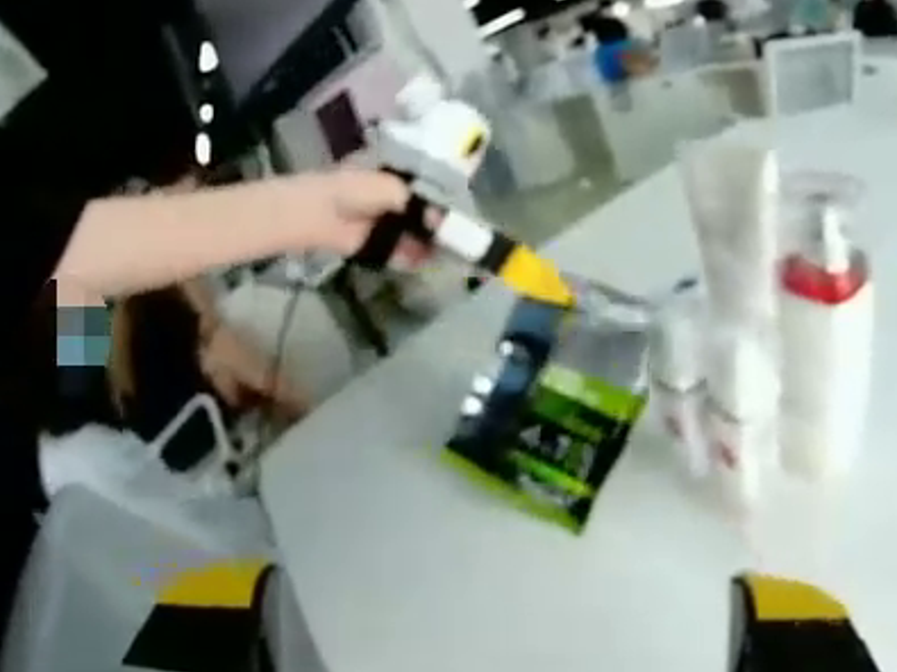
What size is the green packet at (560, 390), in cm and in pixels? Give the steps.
Physical size: about 13.7 cm
Edges: (509, 493), (601, 309)
Size in the image = sqrt((601 - 509)^2 + (493 - 309)^2) = 206 px
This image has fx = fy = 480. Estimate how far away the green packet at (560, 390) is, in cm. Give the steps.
Depth = focal length * physical size / size in the image = 480 * 13.7 / 206 = 31.9 cm
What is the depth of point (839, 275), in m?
0.17
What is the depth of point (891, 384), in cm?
24.8
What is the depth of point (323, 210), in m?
0.32
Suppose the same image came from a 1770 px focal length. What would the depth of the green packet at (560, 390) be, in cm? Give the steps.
Depth = focal length * physical size / size in the image = 1770 * 13.7 / 206 = 117.7 cm
